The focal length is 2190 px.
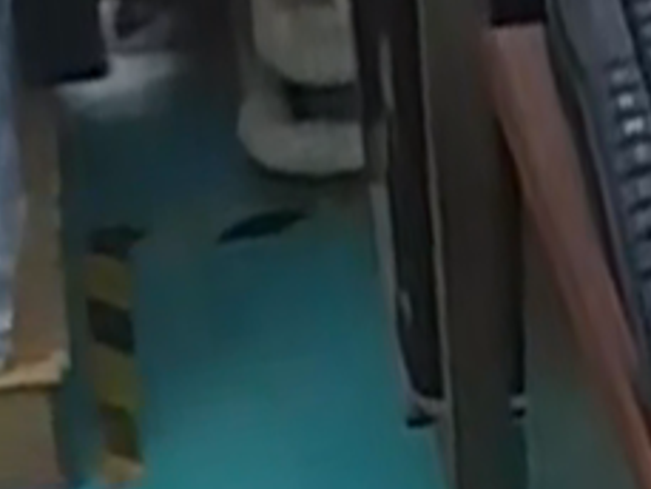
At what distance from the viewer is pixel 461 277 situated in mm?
1328

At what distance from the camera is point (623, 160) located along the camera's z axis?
738 mm

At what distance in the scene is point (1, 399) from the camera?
1560 mm

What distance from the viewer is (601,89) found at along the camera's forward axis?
2.545ft

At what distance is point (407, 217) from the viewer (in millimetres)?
1439

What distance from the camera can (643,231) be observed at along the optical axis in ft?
2.303

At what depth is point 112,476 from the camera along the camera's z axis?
160.3 cm

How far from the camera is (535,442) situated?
4.383 ft

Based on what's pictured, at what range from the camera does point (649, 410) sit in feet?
2.107

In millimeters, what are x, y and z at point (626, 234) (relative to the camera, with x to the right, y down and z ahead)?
(97, -3, 703)
